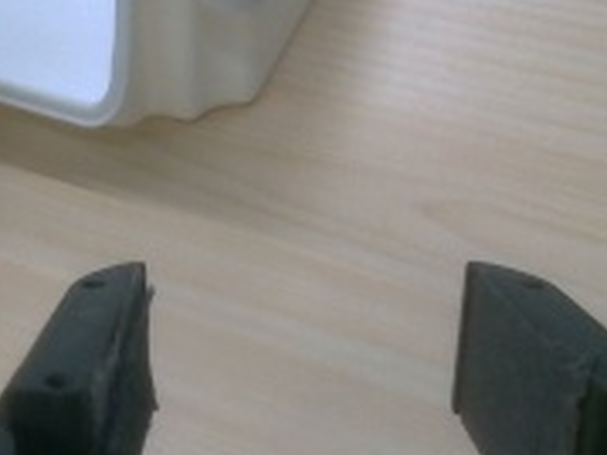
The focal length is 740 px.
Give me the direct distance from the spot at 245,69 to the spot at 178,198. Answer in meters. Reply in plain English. Straight-line distance, the spot at 245,69 to the spot at 178,198: 0.045 m.
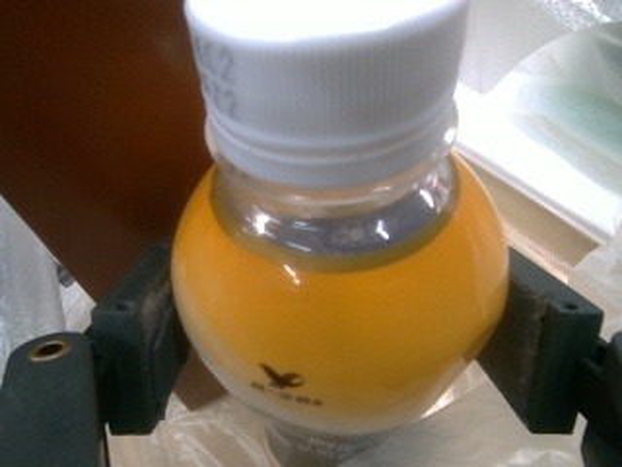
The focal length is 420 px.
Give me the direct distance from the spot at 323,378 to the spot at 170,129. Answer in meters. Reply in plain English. Straight-line distance, the spot at 323,378 to the spot at 170,129: 0.056 m.
